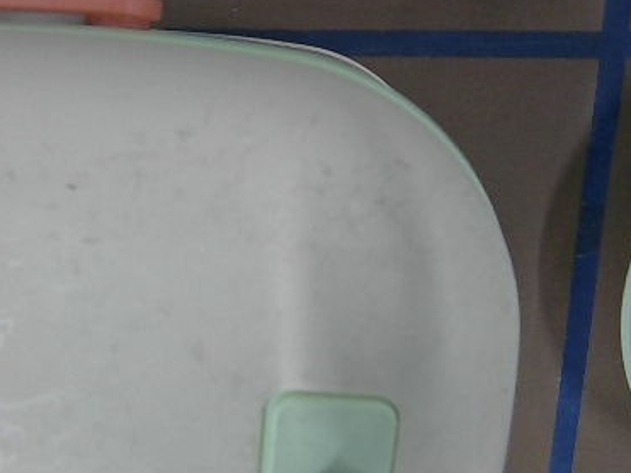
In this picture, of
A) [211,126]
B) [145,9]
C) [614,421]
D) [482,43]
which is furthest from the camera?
[614,421]

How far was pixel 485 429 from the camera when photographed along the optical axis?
15.7 cm

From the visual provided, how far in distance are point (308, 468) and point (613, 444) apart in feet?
0.805

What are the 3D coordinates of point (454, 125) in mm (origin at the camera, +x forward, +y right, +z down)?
(320, 56, -44)

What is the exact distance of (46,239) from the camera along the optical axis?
0.471ft

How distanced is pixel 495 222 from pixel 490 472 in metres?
0.051

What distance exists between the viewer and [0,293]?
14.6cm

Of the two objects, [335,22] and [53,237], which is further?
[335,22]

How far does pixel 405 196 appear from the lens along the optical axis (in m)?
0.146

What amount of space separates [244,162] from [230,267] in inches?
0.76

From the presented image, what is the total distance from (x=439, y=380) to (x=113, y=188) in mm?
71

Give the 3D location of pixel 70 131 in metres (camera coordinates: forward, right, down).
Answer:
(0.142, -0.044, -0.019)

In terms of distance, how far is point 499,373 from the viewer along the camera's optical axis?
15.7 centimetres

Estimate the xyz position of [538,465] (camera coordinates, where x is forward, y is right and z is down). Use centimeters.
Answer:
(35.8, 10.0, 10.3)

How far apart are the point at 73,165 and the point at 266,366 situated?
51 mm

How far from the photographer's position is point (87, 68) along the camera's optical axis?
14.6cm

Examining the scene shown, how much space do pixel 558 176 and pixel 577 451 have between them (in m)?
0.126

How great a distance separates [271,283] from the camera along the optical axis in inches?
5.70

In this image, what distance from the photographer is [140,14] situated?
17.6cm

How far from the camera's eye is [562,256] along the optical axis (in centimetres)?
33.2

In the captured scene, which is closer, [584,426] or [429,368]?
[429,368]

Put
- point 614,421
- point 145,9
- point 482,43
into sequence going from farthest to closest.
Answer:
1. point 614,421
2. point 482,43
3. point 145,9

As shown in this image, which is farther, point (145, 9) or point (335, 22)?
point (335, 22)
